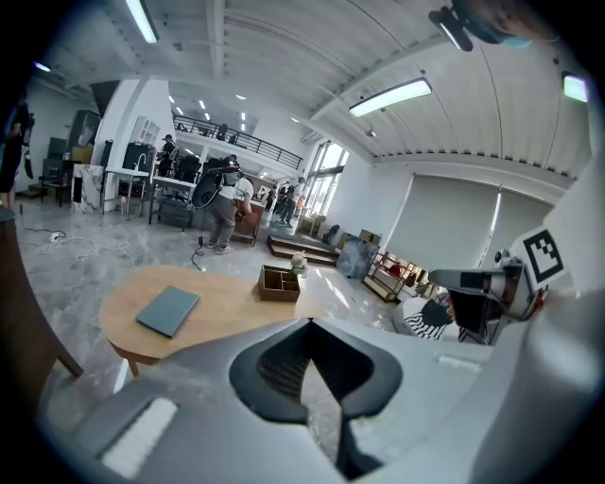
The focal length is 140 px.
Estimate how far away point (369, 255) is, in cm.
257.8
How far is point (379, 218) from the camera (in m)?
2.842
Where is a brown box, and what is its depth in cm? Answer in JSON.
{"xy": [278, 285], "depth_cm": 72.1}
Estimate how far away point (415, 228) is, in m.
2.266
